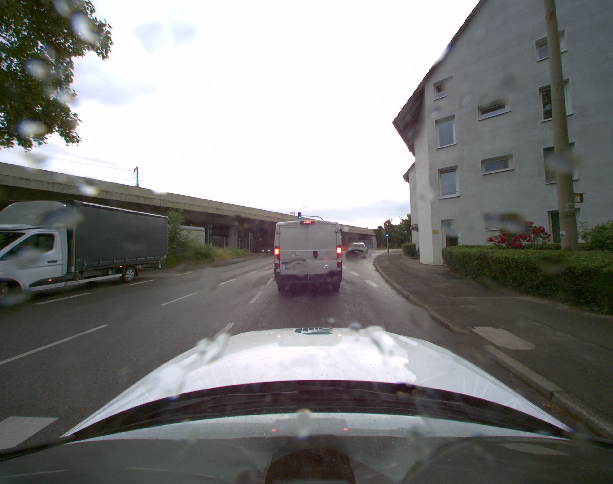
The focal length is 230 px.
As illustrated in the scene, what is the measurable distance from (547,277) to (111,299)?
11389mm

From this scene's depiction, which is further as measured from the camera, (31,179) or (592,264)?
(31,179)

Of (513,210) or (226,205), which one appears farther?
(226,205)

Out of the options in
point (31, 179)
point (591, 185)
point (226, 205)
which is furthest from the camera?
point (226, 205)

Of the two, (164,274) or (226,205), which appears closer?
(164,274)

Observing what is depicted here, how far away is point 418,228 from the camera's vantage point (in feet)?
49.6

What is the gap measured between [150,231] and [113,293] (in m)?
4.66

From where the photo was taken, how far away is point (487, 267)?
7.26m

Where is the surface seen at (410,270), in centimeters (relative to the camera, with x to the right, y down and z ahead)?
(471, 140, 1082)

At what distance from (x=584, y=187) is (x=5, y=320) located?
2008 centimetres

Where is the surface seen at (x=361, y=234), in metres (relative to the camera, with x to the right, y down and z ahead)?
(15.12, -1.85, 68.96)

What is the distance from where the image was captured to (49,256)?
24.1 ft

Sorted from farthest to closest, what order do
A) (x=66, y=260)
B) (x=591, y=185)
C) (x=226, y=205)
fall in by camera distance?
(x=226, y=205), (x=591, y=185), (x=66, y=260)

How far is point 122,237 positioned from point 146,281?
217 cm

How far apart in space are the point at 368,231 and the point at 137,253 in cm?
6244

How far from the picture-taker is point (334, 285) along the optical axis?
700 cm

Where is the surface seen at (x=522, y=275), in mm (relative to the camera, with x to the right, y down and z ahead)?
(5268, 849, 5697)

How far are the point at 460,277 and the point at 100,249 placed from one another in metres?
13.8

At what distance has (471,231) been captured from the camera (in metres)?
11.3

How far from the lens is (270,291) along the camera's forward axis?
261 inches

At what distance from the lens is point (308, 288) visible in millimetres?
6726

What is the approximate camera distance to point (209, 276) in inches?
453

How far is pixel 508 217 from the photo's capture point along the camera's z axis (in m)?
10.7
